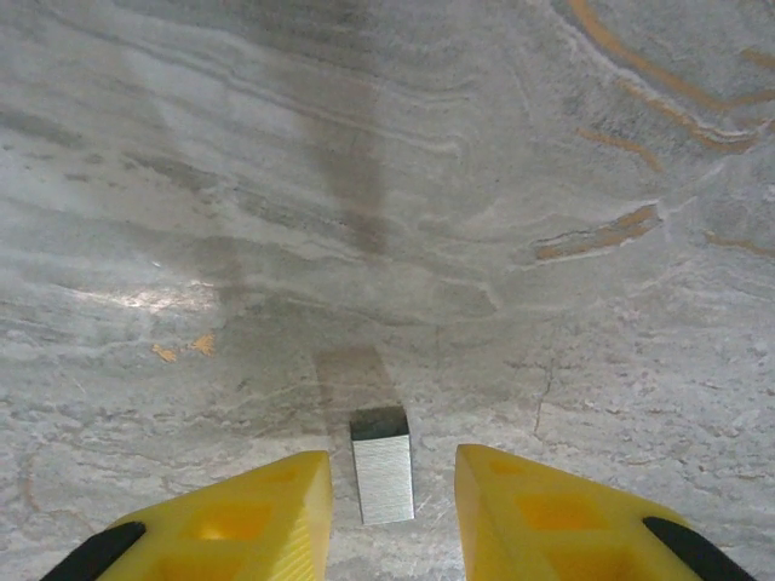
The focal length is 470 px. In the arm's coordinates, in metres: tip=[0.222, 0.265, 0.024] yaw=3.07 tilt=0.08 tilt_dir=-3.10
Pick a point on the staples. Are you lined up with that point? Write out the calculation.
Staples: at (384, 478)
Going straight down, the gripper lands at: (389, 428)
Gap right in the picture ≈ -0.002 m
Gap up in the picture ≈ -0.014 m
Picture right, in the arm's axes = (cos(yaw), sin(yaw)) = (cos(3.07), sin(3.07)) = (-0.997, 0.072)
Picture up, in the arm's axes = (-sin(yaw), cos(yaw)) = (-0.072, -0.997)
Move = gap right · picture right + gap up · picture up = -0.002 · (-0.997, 0.072) + (-0.014) · (-0.072, -0.997) = (0.003, 0.014) m
New position = tip + move = (0.222, 0.265) + (0.003, 0.014) = (0.225, 0.279) m
Length of the move = √(0.003² + 0.014²) = 0.014 m
Lined up (within 0.02 m)? 0.014 < 0.02, so yes
